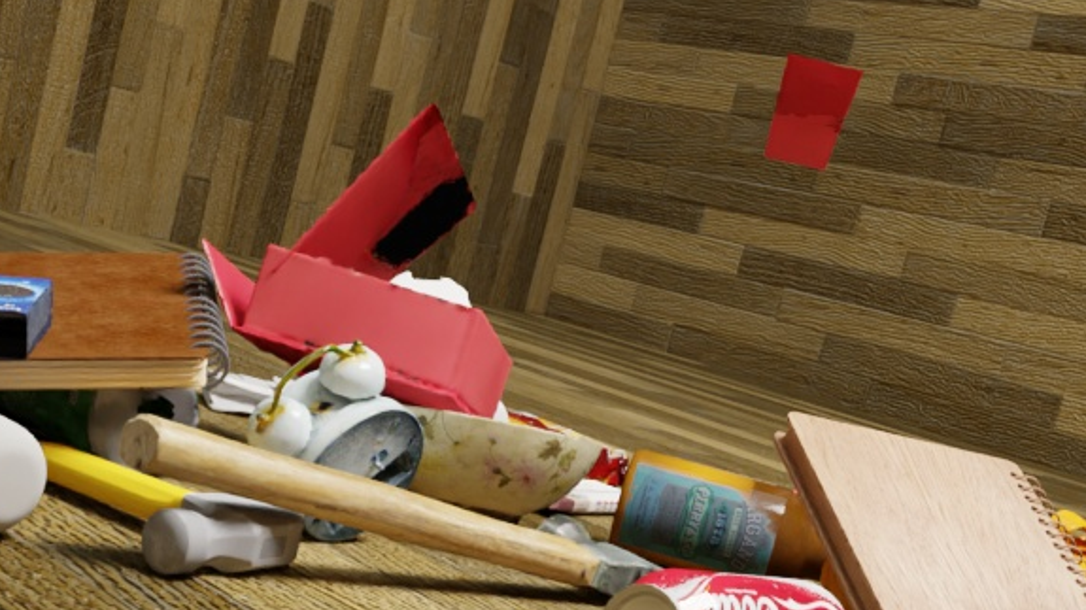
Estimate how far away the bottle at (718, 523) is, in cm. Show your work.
Edge pixels: (620, 498), (824, 550)
Real size across the line of sight ≈ 13.0 cm
Size in pixels = √((824 - 620)² + (550 - 498)²) = 211 px
Focal length ≈ 1730 px
Distance from the camera = focal length · real size / size in pixels = 1730 · 13.0 / 211 = 106.6 cm
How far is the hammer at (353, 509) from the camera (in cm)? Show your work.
Edge pixels: (121, 437), (639, 577)
Real size across the line of sight ≈ 26.1 cm
Size in pixels = √((639 - 121)² + (577 - 437)²) = 537 px
Distance from the camera = focal length · real size / size in pixels = 1730 · 26.1 / 537 = 84.1 cm
